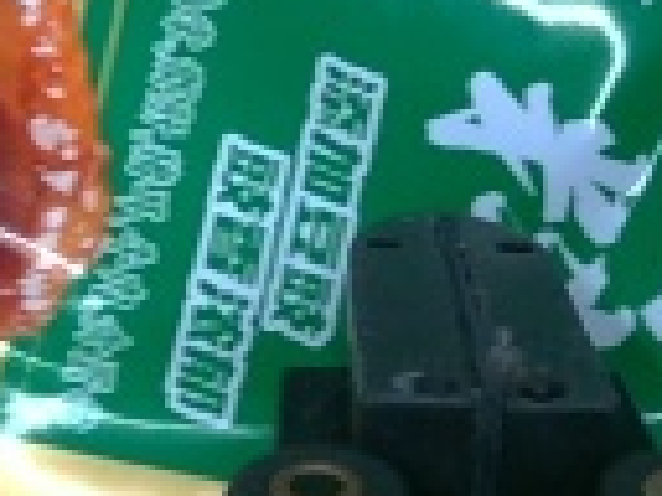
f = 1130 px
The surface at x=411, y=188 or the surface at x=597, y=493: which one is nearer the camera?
Of the surface at x=411, y=188 and the surface at x=597, y=493, nearest the camera position is the surface at x=597, y=493.
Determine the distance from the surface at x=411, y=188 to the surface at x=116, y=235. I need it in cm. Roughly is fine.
Taking depth into account, the surface at x=411, y=188 and the surface at x=116, y=235 are 3 cm apart.
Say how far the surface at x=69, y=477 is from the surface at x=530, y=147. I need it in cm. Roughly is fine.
Taking depth into account, the surface at x=69, y=477 and the surface at x=530, y=147 are 6 cm apart.
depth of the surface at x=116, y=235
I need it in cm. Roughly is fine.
The surface at x=116, y=235 sits 12 cm from the camera.
